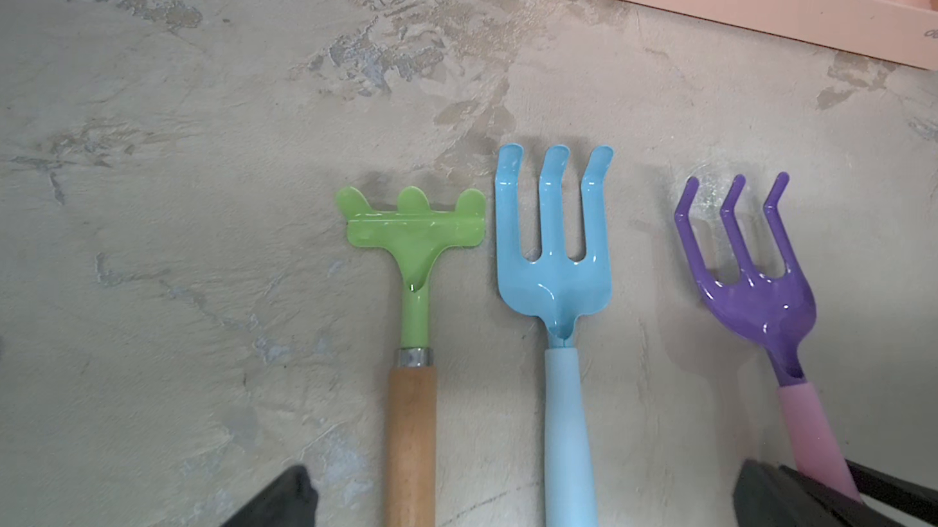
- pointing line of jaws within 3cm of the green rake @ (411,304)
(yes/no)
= No.
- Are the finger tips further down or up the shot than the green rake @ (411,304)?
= Down.
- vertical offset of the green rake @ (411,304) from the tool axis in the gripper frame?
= 3.5cm down.
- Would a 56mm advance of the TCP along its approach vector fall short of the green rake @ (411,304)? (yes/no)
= Yes.
